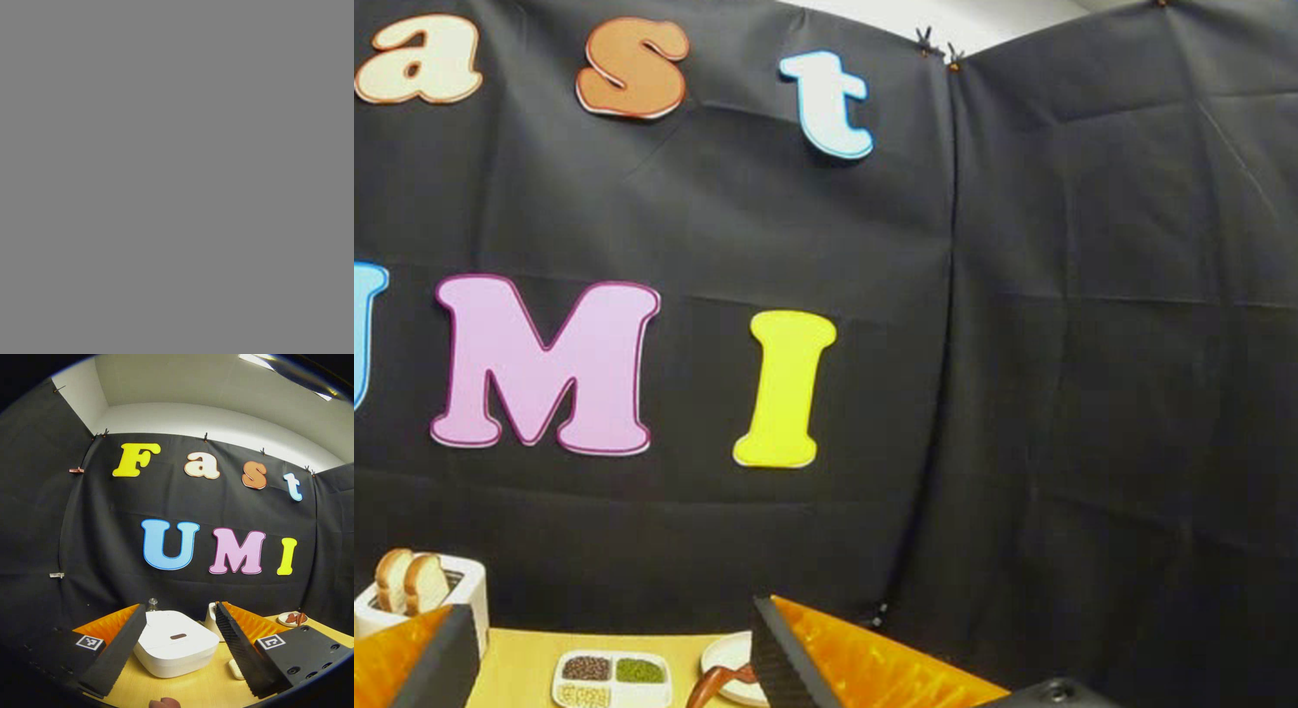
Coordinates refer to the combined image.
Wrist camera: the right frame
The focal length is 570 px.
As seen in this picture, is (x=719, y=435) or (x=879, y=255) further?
(x=879, y=255)

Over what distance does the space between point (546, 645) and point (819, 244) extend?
2.950ft

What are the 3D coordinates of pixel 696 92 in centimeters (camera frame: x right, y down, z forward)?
(-20.2, -56.0, 93.7)

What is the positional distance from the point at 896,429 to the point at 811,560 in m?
0.321

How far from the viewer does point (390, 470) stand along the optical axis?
669mm

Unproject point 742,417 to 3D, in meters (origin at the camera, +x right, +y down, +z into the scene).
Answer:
(-0.141, 0.122, 0.941)

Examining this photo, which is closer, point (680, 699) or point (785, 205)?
point (680, 699)

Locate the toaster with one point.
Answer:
[470, 592]

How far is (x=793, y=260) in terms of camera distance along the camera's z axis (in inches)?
39.30

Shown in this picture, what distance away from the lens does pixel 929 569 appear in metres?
1.048

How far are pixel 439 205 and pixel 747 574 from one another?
91.3 cm

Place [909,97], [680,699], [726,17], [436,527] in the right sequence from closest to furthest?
[680,699] < [436,527] < [726,17] < [909,97]

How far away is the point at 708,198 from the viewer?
0.931 meters

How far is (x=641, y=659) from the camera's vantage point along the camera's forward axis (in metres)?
0.661

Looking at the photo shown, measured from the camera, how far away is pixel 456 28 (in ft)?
2.326

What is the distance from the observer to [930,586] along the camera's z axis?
40.68 inches

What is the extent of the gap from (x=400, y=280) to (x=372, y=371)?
179 millimetres

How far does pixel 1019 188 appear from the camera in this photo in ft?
3.399
